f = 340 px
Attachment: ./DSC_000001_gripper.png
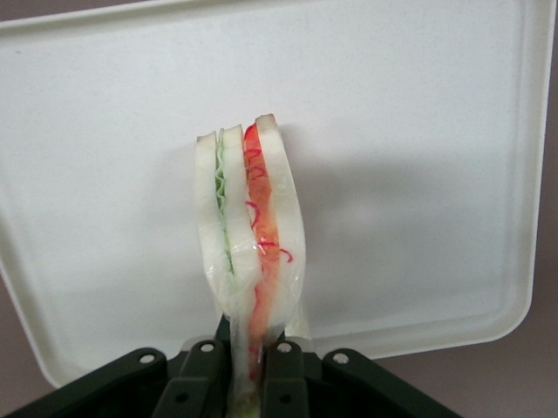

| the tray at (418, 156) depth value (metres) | 0.23 |
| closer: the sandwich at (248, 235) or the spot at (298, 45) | sandwich at (248, 235) |
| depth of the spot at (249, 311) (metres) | 0.14 |
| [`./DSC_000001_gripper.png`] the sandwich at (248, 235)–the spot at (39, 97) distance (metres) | 0.17 |
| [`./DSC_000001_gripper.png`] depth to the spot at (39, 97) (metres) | 0.21 |
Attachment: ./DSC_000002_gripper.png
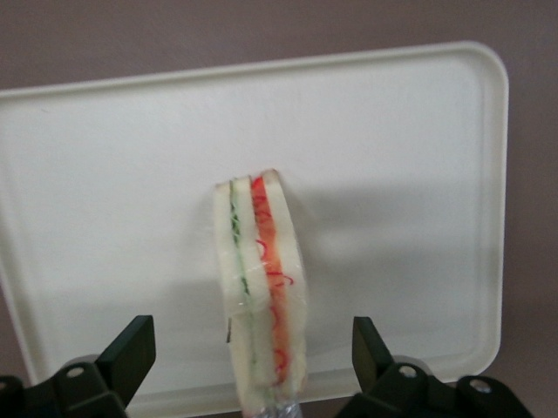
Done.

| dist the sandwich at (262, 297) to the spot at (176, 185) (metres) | 0.11 |
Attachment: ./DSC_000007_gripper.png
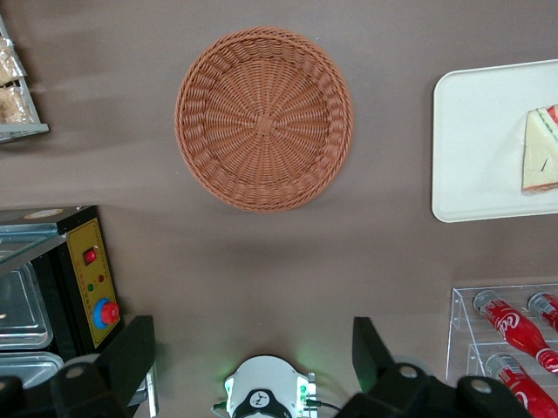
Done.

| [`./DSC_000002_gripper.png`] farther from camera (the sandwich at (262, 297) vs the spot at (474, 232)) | spot at (474, 232) |
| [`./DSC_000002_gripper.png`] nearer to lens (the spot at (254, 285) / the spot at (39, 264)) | spot at (254, 285) |
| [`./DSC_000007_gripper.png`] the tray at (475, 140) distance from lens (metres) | 0.59 |
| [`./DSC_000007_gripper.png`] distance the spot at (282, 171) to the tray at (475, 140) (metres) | 0.34 |
